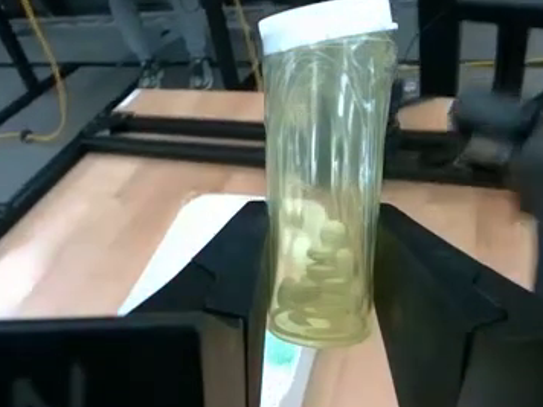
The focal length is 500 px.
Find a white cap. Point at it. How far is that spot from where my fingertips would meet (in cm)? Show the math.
Where the fingertips would meet: pixel (326, 235), depth: about 11.0 cm
White cap: pixel (328, 23), depth: about 9.1 cm
Forward = object depth - fingertip depth = 9.1 - 11.0 = -1.9 cm
Right of the fingertips: about -0.1 cm
Down from the fingertips: about -4.2 cm
Total distance = sqrt(forward^2 + right^2 + down^2) = sqrt((-1.9)^2 + (-0.1)^2 + (-4.2)^2) = 4.6 cm
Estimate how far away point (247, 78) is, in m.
2.576
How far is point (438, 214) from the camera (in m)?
0.515
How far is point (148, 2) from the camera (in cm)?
311.1
